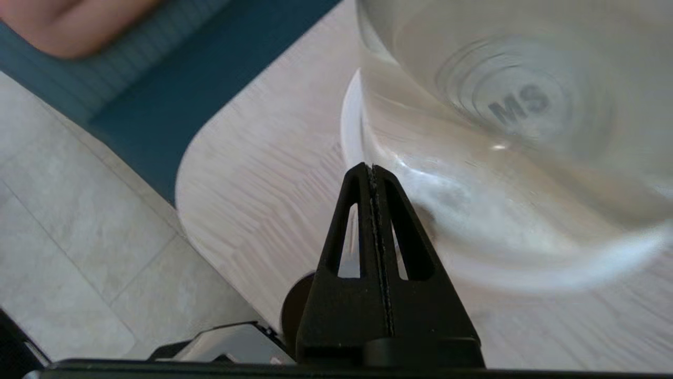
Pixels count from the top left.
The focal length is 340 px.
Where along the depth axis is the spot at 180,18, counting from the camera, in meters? 1.005m
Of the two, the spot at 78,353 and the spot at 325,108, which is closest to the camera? the spot at 325,108
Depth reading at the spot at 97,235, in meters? 1.352m
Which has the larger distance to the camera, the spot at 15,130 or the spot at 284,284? the spot at 15,130
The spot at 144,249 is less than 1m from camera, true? no
